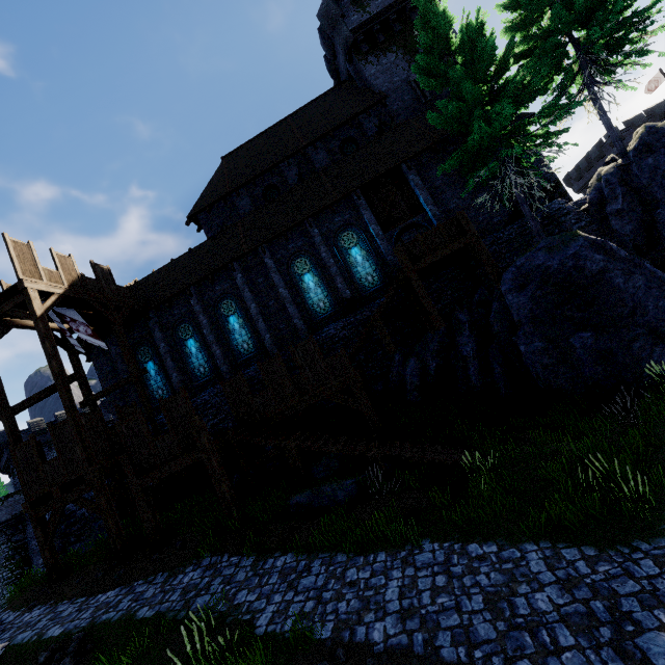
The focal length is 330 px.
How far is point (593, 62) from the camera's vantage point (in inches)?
586

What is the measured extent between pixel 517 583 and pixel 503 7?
23631 millimetres

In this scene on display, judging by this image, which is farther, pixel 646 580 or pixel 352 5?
pixel 352 5

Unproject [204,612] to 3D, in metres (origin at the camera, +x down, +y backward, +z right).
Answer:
(6.64, -7.89, -3.04)

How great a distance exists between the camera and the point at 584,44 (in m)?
14.5

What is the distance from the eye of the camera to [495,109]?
1227 cm

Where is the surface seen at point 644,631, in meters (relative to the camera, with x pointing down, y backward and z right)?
(4.07, -4.54, 4.26)

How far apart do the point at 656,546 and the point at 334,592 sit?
6.08 metres

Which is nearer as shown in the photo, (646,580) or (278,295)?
(646,580)

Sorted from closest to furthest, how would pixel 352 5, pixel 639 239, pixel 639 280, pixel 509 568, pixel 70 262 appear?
pixel 509 568 < pixel 639 280 < pixel 639 239 < pixel 70 262 < pixel 352 5

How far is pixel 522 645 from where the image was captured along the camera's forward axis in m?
4.89

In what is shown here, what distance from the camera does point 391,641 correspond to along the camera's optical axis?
562 cm

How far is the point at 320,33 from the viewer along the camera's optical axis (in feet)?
79.7

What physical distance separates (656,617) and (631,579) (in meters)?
0.73

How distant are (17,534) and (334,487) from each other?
1792 inches

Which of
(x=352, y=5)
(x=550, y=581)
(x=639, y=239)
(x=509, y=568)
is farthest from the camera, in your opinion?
(x=352, y=5)

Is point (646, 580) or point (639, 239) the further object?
point (639, 239)

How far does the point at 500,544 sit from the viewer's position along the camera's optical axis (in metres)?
7.12

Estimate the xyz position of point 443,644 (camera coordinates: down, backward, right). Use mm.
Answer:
(4956, -5277, 1756)

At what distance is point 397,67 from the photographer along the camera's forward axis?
2180cm

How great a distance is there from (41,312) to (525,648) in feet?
58.0

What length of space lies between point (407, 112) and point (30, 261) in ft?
72.7

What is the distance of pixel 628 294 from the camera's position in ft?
36.8
